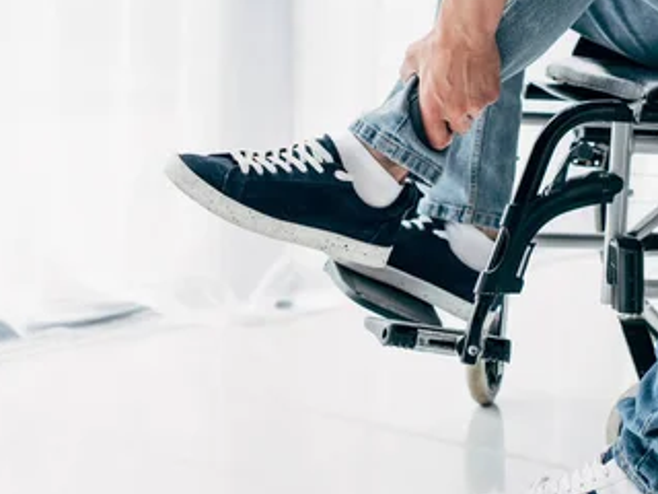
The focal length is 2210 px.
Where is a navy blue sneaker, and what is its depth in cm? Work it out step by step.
Pixel: (295, 198)
Opposite edges: (169, 163), (397, 229)
Apparent size = √((397 - 169)² + (229 - 163)²) = 237 px
Actual size ≈ 28.5 cm
Depth = focal length · actual size / apparent size = 2210 · 28.5 / 237 = 265.8 cm
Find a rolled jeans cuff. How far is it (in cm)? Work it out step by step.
Pixel: (399, 138)
Opposite edges: (371, 112), (439, 178)
Apparent size = √((439 - 371)² + (178 - 112)²) = 95 px
Actual size ≈ 11.4 cm
Depth = focal length · actual size / apparent size = 2210 · 11.4 / 95 = 265.2 cm
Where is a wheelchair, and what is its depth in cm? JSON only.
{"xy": [599, 180], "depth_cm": 279.2}
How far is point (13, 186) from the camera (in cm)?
341.2
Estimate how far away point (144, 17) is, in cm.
355.2
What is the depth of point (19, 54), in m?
3.38
